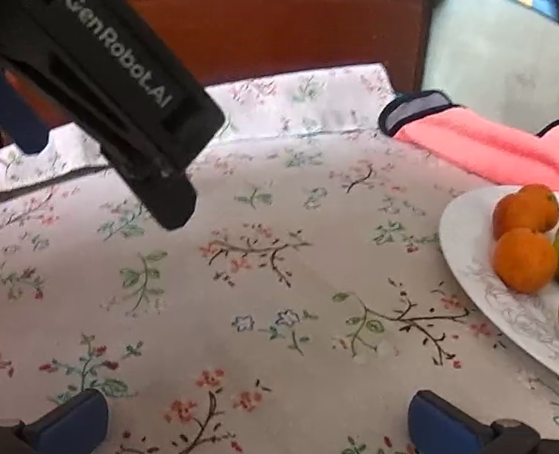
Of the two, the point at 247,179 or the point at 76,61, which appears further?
the point at 247,179

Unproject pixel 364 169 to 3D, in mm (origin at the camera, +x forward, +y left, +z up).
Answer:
(331, -61, 43)

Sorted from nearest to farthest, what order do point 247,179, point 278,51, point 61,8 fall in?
point 61,8 < point 247,179 < point 278,51

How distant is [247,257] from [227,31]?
24.2 cm

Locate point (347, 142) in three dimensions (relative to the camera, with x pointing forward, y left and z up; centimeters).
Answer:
(38.3, -5.7, 7.2)

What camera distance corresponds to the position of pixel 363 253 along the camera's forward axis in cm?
23.6

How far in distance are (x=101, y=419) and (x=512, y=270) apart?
18.8 cm

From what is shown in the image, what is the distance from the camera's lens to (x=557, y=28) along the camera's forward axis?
1.204ft

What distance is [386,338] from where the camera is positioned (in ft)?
0.60

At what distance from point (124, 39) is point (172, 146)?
1.13 inches

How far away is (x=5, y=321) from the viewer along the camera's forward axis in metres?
0.18

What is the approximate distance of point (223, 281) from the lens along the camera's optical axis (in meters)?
0.21

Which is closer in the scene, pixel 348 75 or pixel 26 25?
pixel 26 25

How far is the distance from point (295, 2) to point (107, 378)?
36.9 cm

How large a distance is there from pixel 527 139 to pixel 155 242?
29.0 cm

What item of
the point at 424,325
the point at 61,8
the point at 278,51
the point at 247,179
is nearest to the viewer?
the point at 61,8

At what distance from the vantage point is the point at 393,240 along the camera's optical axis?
0.24 m

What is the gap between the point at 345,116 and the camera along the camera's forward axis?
42.5 cm

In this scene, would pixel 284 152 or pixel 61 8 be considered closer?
pixel 61 8

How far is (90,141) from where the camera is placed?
0.32m

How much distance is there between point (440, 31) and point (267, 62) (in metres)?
0.23

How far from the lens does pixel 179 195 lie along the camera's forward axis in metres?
0.16

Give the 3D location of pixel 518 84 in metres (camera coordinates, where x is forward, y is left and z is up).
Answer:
(0.429, -0.252, 0.158)
